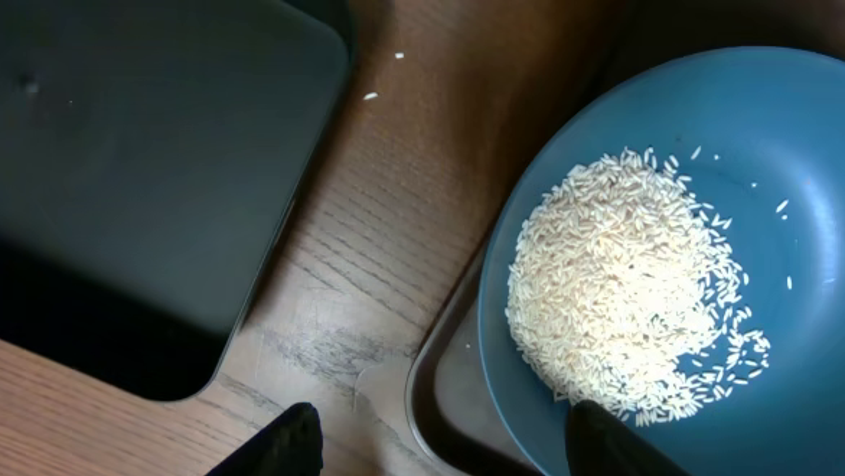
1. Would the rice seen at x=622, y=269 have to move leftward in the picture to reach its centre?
Yes
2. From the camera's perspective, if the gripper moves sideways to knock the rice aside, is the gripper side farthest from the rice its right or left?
Left
